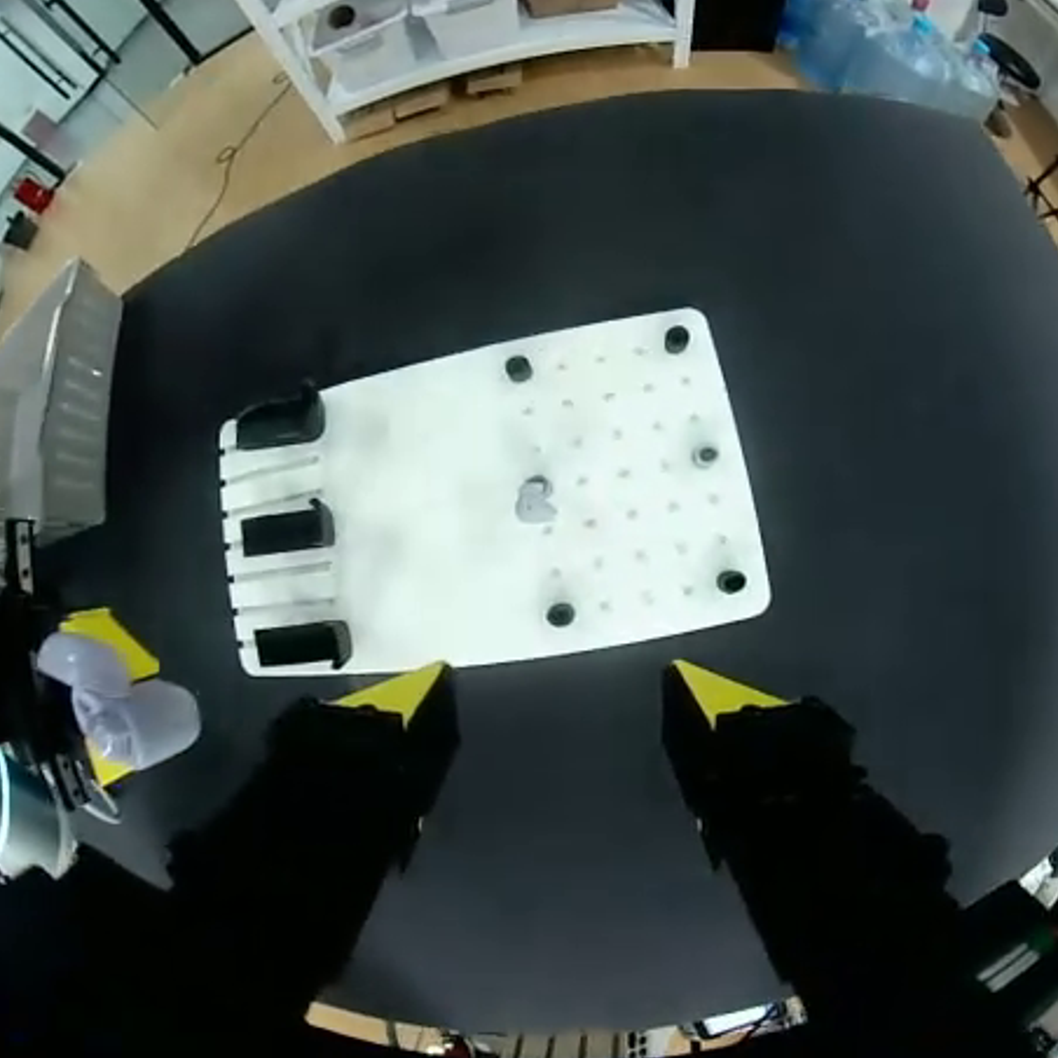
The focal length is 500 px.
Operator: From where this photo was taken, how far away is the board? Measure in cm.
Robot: Depth: 23.2 cm.
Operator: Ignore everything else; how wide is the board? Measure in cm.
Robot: Maybe 15.9 cm.
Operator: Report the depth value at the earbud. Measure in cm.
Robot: About 22.2 cm from the camera.
